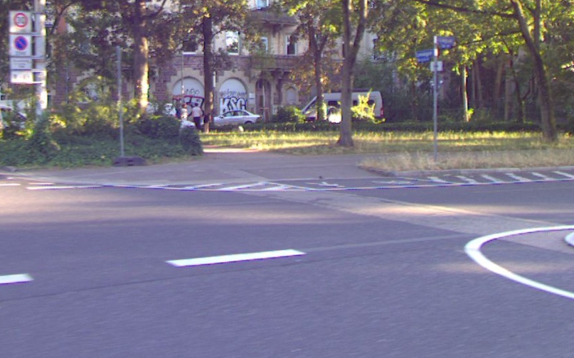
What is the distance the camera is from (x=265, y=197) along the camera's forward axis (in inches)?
501

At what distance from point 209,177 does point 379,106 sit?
33195mm

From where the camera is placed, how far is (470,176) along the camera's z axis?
18.3 metres

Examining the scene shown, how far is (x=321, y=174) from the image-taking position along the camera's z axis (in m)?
17.5

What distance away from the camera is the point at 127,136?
20.5 metres

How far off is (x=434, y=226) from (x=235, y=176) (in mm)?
7383

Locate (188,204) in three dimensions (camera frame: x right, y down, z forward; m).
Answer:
(-1.62, 0.40, 11.37)

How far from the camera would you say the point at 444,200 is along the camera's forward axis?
494 inches

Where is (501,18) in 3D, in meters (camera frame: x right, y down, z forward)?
(9.58, -7.11, 33.38)

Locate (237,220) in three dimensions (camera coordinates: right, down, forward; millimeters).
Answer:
(-698, 542, 9596)

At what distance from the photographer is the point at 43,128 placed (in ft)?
60.0

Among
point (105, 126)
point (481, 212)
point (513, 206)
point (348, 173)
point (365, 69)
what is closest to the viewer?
point (481, 212)

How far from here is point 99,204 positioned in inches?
428

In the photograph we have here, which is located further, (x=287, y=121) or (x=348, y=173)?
(x=287, y=121)

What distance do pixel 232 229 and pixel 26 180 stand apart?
25.3 feet

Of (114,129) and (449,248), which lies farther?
(114,129)

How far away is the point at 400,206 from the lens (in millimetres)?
11489

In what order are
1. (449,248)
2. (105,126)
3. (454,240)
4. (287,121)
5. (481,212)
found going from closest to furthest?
(449,248), (454,240), (481,212), (105,126), (287,121)

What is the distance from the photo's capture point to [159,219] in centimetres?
945

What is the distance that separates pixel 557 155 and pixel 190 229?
1661 centimetres

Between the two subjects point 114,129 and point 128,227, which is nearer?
point 128,227

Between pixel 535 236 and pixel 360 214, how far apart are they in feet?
7.79

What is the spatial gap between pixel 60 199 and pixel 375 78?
42.2 metres
